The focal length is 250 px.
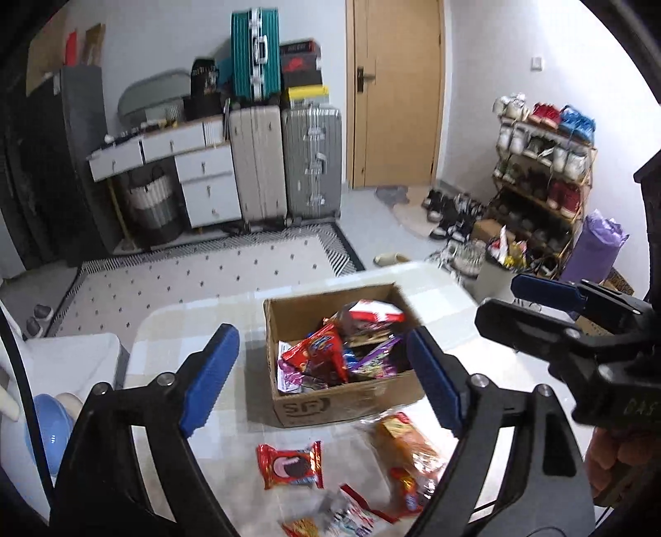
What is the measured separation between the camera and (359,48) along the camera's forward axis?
1.846 metres

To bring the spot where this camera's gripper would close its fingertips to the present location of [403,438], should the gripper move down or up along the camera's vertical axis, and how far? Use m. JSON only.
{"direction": "down", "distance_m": 0.216}

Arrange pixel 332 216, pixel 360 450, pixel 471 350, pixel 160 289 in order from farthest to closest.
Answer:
pixel 332 216 > pixel 160 289 > pixel 471 350 > pixel 360 450

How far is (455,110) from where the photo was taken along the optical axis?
7.887 feet

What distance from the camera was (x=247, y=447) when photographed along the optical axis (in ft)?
1.008

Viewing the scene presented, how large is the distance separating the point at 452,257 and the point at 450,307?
124.3 centimetres

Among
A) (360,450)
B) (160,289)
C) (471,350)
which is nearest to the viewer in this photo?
(360,450)

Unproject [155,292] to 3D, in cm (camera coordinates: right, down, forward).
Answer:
(-107.6, 19.0, 135.6)

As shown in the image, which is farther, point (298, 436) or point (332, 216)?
point (332, 216)

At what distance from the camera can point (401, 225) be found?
2023 mm

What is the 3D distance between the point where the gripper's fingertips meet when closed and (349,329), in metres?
0.292

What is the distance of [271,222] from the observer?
6.837 ft

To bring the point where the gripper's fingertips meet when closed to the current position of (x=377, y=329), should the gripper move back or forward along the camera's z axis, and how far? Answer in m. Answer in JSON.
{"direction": "forward", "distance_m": 0.280}

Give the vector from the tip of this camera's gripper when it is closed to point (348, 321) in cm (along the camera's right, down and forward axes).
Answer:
(4.0, 6.3, 28.0)

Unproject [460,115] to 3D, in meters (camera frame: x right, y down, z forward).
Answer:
(1.643, -1.780, 2.351)

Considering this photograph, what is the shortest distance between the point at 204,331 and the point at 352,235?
1507 millimetres

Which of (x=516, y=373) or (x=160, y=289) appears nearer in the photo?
(x=516, y=373)

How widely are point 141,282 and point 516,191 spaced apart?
296.9 cm

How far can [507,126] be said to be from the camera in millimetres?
1484

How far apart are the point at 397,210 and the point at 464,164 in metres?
1.257

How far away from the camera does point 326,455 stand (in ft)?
0.990

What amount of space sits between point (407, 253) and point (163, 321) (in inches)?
60.56

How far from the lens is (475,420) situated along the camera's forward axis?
0.055 metres

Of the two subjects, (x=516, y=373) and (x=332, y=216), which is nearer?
(x=516, y=373)

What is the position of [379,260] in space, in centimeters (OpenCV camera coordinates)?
(36.3, -1.7, 163.9)

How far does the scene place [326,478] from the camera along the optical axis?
26.9 cm

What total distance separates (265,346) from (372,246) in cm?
139.6
